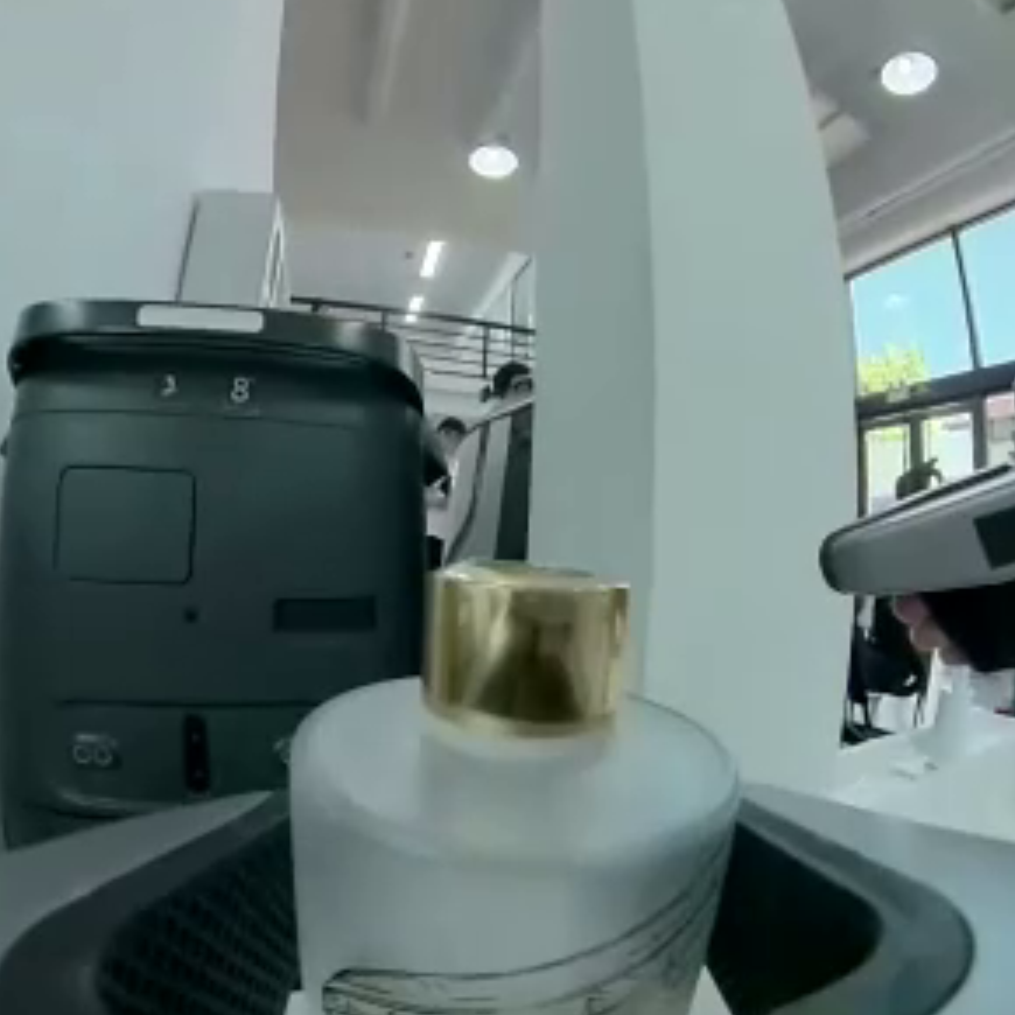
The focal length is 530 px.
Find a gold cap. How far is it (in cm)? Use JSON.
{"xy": [530, 649], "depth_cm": 8.4}
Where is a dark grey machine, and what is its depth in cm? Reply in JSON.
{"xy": [187, 565], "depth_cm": 49.6}
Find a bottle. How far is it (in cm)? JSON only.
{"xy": [512, 939], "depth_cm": 7.2}
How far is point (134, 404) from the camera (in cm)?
47.3
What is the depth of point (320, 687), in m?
0.546
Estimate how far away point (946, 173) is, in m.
3.461
